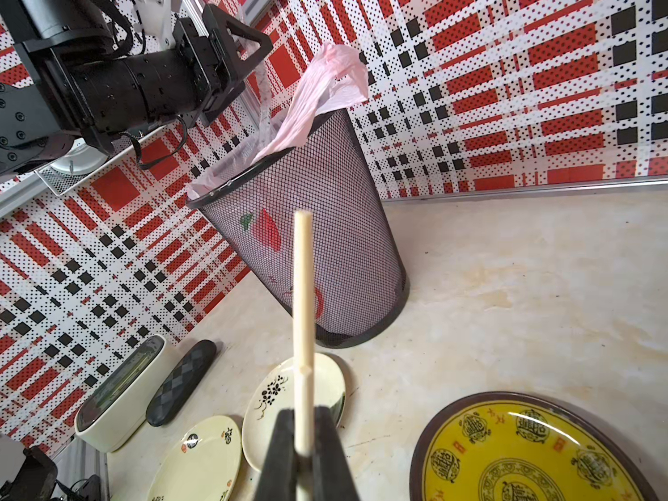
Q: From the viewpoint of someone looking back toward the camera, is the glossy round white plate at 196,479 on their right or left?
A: right
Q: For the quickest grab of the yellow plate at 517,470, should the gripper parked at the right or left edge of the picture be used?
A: right
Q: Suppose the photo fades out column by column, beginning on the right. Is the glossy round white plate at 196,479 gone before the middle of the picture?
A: no
